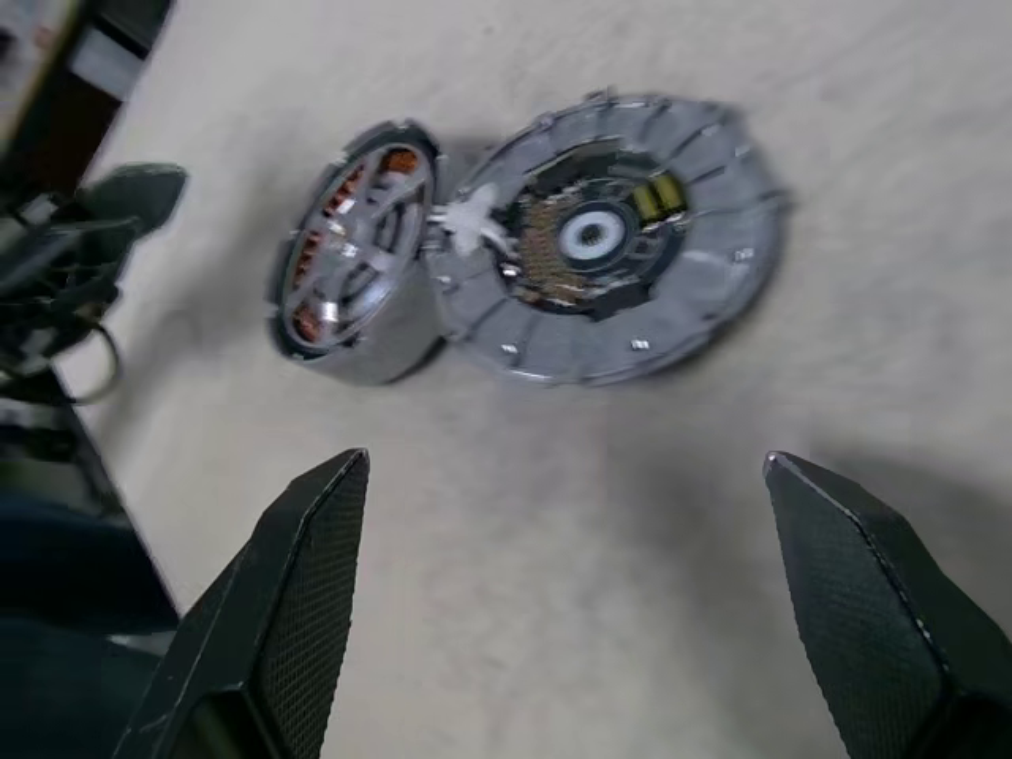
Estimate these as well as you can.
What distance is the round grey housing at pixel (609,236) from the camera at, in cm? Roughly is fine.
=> 15 cm.
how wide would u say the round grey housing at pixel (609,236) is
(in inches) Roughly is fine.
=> 3 in.
